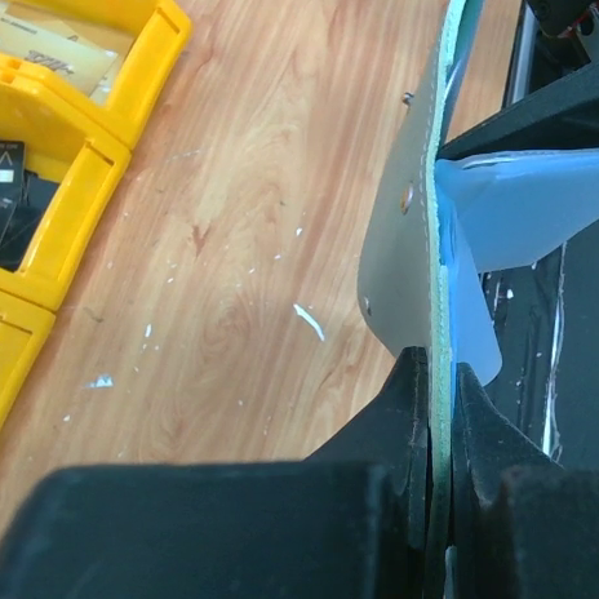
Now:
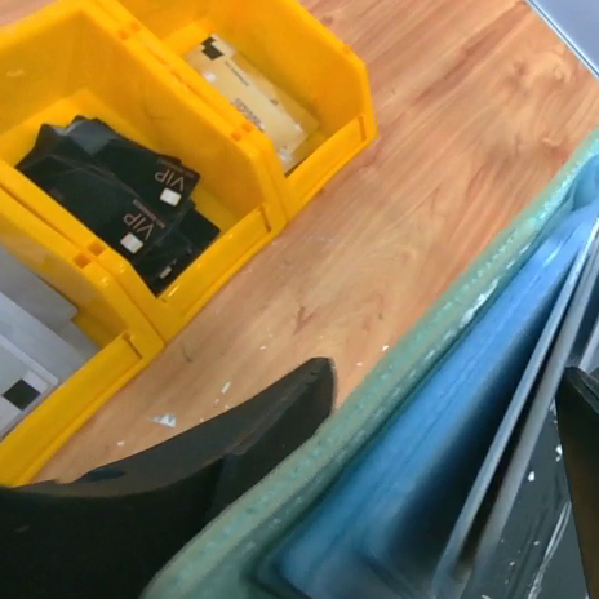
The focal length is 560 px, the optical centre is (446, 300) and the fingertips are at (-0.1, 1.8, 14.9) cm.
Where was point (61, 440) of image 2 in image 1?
out of view
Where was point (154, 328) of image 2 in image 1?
[28, 301]
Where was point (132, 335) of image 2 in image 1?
[4, 314]
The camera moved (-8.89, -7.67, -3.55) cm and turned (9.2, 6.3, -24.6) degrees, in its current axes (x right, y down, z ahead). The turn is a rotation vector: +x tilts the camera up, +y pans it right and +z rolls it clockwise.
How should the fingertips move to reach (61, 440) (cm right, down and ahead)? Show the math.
Match in image 1: out of view, so can't triangulate
Depth ≈ 30.2 cm
Right of the camera ≈ -21.1 cm
Down from the camera ≈ 7.7 cm
Offset = (right, down, depth) − fingertips = (-21.1, 7.7, 30.2) − (-0.1, 1.8, 14.9) = (-21.0, 5.9, 15.3) cm
Would closing now pinch that exact spot? no
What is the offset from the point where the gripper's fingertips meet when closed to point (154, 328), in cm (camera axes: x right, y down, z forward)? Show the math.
Match in image 1: (28, 301)
Lens distortion: small
Corrected for the turn = (28, 301) rotated by (-9.2, -6.3, 24.6) degrees = (-46, 190)
Disparity in x = -46 − 154 = -200 px
Pixels from centre = -46 − 446 = -492 px
Depth = (focal length × move right − pixels from centre × move ahead) / disparity = (560 × (-8.89) − (-492) × (-3.55)) / (-200) = (-4978.4 − 1746.6) / (-200) = -6725 / (-200) = 33.6 cm
Right of the camera ≈ -17.7 cm
Down from the camera ≈ 1.7 cm
Offset = (right, down, depth) − fingertips = (-17.7, 1.7, 33.6) − (-0.1, 1.8, 14.9) = (-17.6, -0.1, 18.7) cm
Would closing now pinch that exact spot? no
